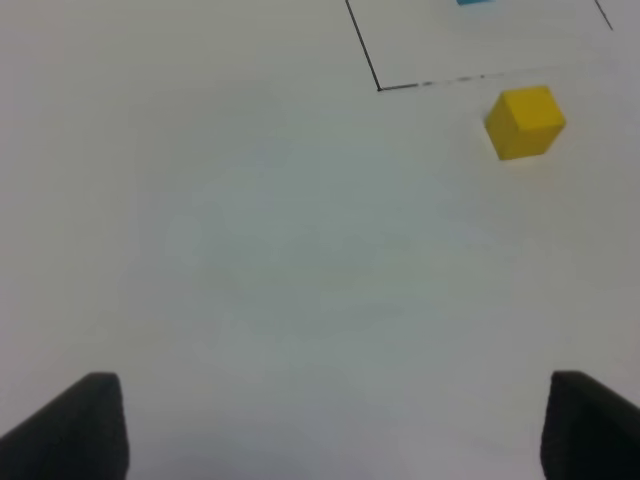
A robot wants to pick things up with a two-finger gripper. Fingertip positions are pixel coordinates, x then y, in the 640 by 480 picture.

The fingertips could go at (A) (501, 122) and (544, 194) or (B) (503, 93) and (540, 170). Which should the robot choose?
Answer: B

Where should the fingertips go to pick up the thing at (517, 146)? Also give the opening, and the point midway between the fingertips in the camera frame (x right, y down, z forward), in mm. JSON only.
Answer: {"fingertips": [[470, 142], [571, 129]], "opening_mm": 86, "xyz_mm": [161, -81, 486]}

